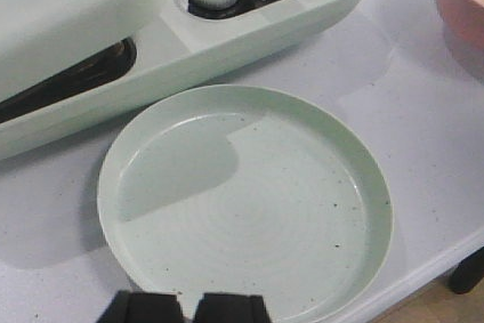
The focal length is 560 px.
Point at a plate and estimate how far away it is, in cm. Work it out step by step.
Pixel: (236, 188)
Opposite edges: (99, 186), (391, 224)
Size in the image = sqrt((391 - 99)**2 + (224 - 186)**2) = 294 px
Physical size ~ 18.3 cm
Distance = focal length * physical size / size in the image = 560 * 18.3 / 294 = 34.9 cm
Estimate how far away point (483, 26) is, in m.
0.41
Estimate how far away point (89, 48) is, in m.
0.31
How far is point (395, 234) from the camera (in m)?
0.36
